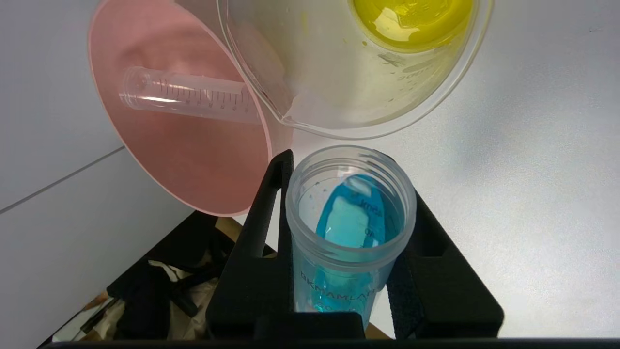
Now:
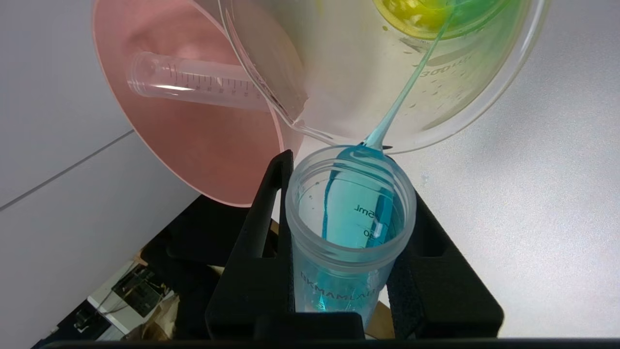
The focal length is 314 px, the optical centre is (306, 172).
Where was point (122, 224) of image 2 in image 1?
[101, 248]
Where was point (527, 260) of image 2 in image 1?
[505, 265]
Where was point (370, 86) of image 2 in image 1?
[352, 99]
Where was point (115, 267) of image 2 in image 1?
[90, 295]
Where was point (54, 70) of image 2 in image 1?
[44, 84]
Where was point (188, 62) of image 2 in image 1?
[179, 77]
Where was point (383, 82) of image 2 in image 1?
[364, 95]
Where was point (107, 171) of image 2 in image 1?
[89, 190]
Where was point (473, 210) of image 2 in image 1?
[452, 217]
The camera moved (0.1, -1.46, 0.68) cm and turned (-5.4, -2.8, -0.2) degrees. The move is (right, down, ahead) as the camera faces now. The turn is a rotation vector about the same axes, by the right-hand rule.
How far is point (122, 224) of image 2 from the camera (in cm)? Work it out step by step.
Match in image 1: (101, 248)
Lens distortion: small
Corrected for the turn = (101, 248) rotated by (5.4, 2.8, 0.2) degrees = (125, 215)
Shift in y = 215 - 224 = -9 px, too small to triangulate
Estimated depth ≈ 51.1 cm
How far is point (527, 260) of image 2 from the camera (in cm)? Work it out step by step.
Match in image 1: (505, 265)
Lens distortion: small
Corrected for the turn = (505, 265) rotated by (5.4, 2.8, 0.2) degrees = (522, 237)
Shift in y = 237 - 260 = -23 px
Pixels from centre = 237 - 172 = 65 px
Depth = (focal length · move down - pixels from centre · move ahead) / shift = (314 · (-1.46) - 65 · 0.68) / (-23) = (-458.44 - 44.2) / (-23) = -502.64 / (-23) = 21.9 cm
